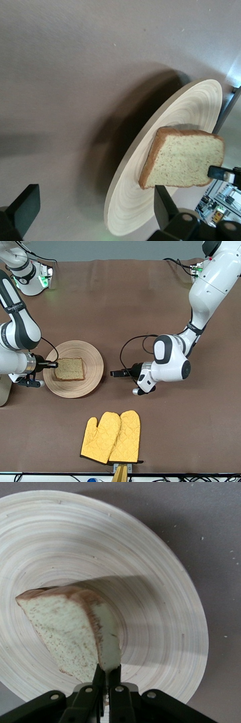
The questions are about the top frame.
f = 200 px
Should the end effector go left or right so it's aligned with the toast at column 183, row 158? Right.
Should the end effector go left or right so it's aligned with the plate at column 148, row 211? Right.
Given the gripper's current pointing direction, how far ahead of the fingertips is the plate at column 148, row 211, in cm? 21.3 cm.
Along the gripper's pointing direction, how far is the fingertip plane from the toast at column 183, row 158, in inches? 6.3 in.
